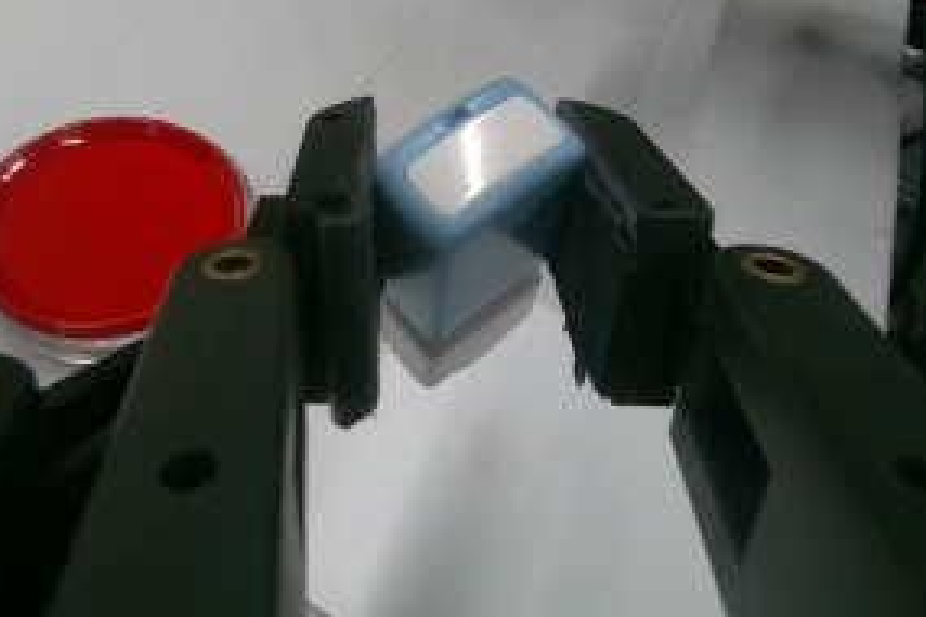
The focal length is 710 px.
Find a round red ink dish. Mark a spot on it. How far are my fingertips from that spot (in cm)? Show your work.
Where the fingertips would meet: at (447, 197), depth ≈ 10.8 cm
Round red ink dish: at (115, 193), depth ≈ 20.5 cm
Forward = object depth − fingertip depth = 20.5 − 10.8 = 9.7 cm
Right of the fingertips ≈ -9.2 cm
Down from the fingertips ≈ -0.5 cm
Straight-line distance = √(forward² + right² + down²) = √(9.7² + (-9.2)² + (-0.5)²) = 13.4 cm
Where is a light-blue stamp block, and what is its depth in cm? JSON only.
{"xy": [475, 173], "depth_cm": 8.7}
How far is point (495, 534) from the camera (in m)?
0.177
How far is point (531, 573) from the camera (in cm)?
17.2
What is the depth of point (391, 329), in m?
0.108
